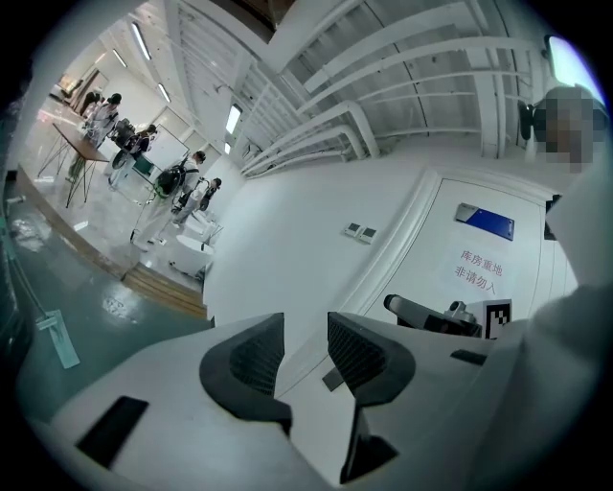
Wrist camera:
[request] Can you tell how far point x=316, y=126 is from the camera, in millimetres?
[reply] 1199
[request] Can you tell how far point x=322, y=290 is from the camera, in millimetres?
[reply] 751
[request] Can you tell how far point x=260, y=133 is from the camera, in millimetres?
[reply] 2475
